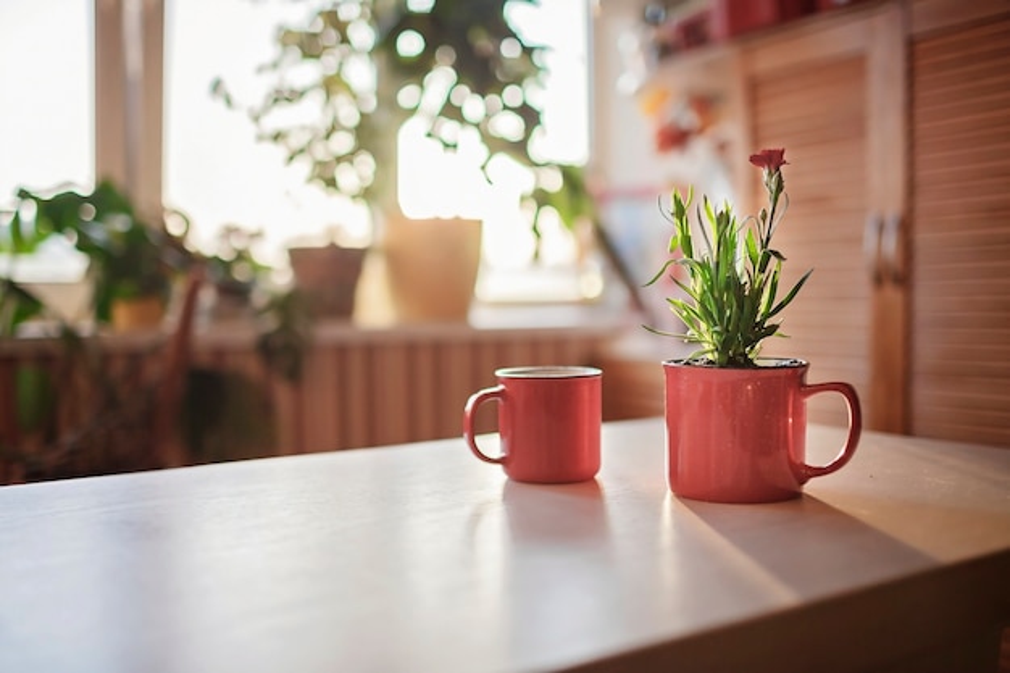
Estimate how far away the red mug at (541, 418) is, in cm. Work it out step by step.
Endpoints: (462, 425), (601, 425)
Actual span ≈ 11.7 cm
Apparent span = 601 - 462 = 139 px
Focal length ≈ 970 px
Depth = focal length × actual span / apparent span = 970 × 11.7 / 139 = 81.6 cm
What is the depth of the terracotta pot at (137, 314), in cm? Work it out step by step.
Endpoints: (111, 317), (164, 311)
Actual span ≈ 11.2 cm
Apparent span = √((164 - 111)² + (317 - 311)²) = 53 px
Depth = focal length × actual span / apparent span = 970 × 11.2 / 53 = 205.0 cm
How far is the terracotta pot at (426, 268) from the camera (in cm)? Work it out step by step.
Endpoints: (432, 218), (432, 322)
Actual span ≈ 24.3 cm
Apparent span = 322 - 218 = 104 px
Depth = focal length × actual span / apparent span = 970 × 24.3 / 104 = 226.6 cm
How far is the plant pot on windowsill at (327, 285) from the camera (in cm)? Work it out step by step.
Endpoints: (288, 251), (366, 251)
Actual span ≈ 17.7 cm
Apparent span = 366 - 288 = 78 px
Depth = focal length × actual span / apparent span = 970 × 17.7 / 78 = 220.1 cm
